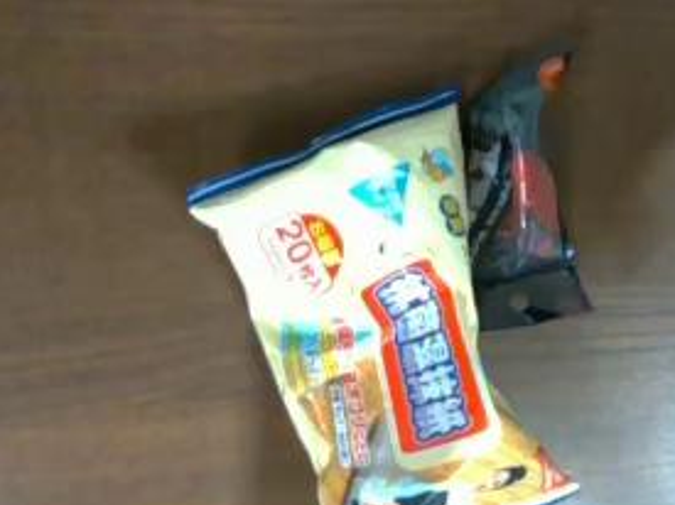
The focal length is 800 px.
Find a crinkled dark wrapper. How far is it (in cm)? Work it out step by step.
Position in the image: (521, 251)
Endpoints: (513, 71), (533, 323)
Size in the image = √((533 − 513)² + (323 − 71)²) = 253 px
True size ≈ 12.4 cm
Distance = focal length × true size / size in the image = 800 × 12.4 / 253 = 39.2 cm
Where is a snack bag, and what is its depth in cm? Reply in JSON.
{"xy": [337, 219], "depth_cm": 35.9}
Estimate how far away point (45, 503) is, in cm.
37.1
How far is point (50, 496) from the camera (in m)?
0.371
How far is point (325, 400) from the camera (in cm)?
36.7
